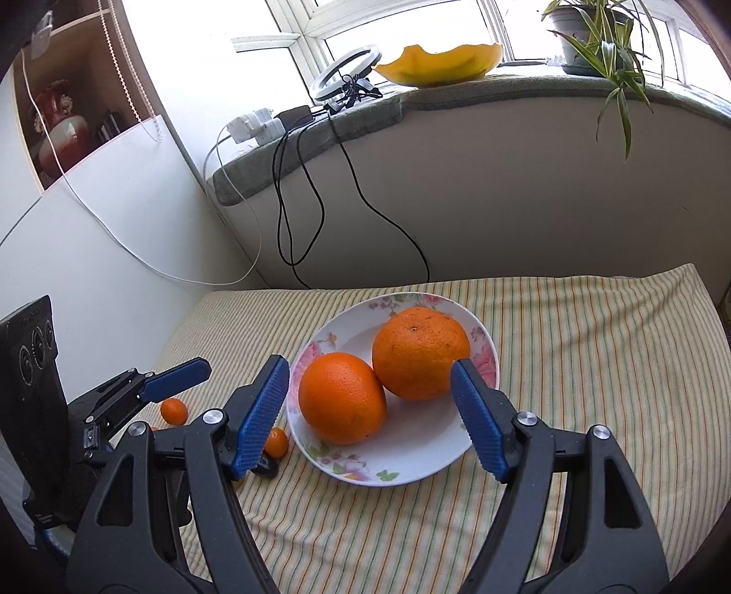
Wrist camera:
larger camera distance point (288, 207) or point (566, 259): point (288, 207)
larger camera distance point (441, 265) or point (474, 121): point (441, 265)
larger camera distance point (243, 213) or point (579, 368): point (243, 213)
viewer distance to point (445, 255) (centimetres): 45.6
